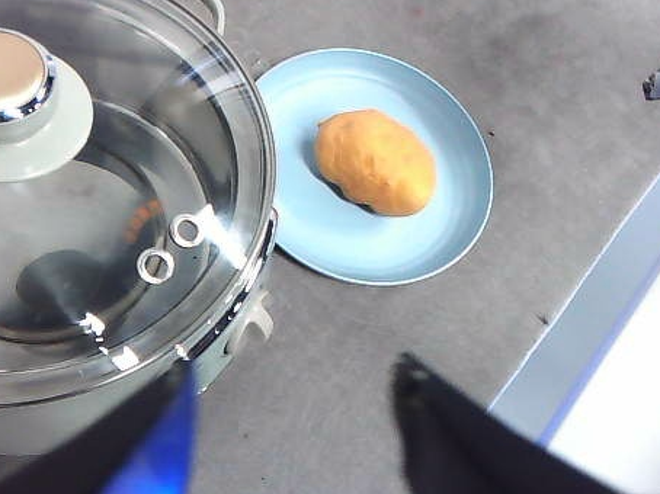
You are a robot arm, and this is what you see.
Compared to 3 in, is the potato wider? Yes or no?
No
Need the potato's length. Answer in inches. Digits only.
3.7
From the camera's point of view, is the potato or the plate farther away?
plate
